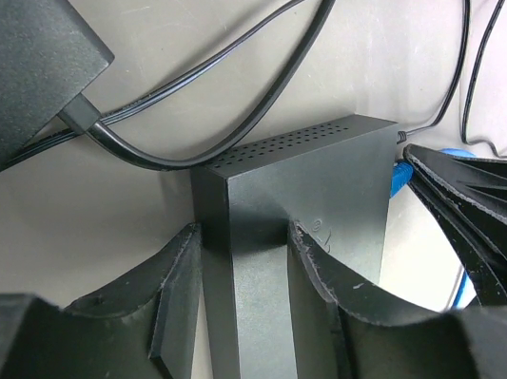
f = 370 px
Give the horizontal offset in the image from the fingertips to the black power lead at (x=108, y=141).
4 cm to the left, roughly.
